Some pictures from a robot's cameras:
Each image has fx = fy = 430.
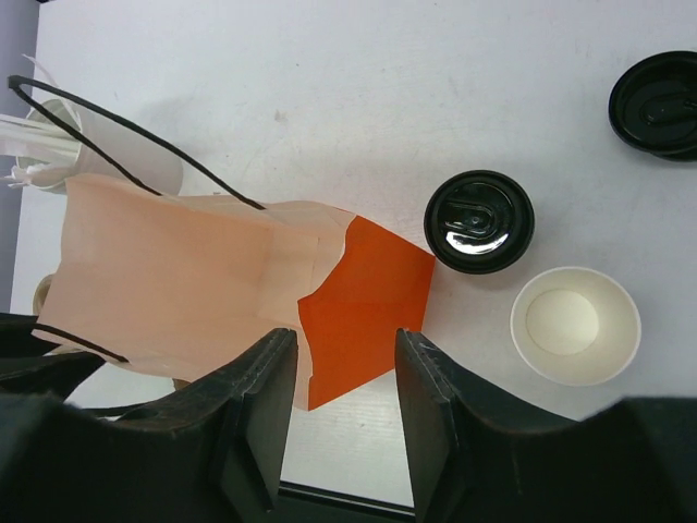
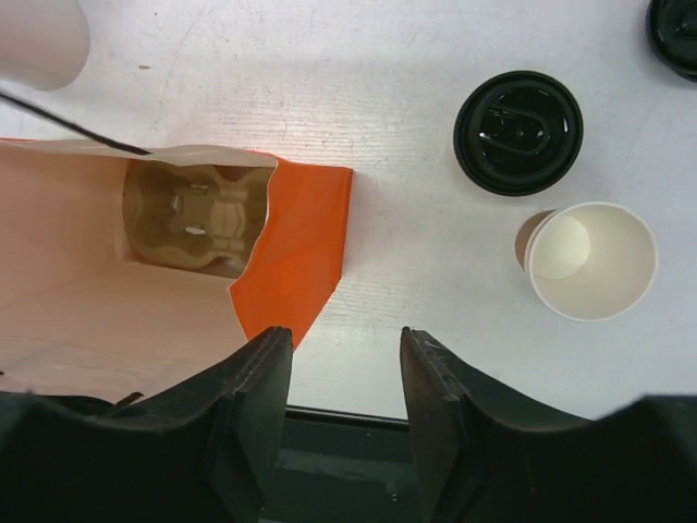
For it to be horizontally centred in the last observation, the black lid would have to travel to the left.
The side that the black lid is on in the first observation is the right.
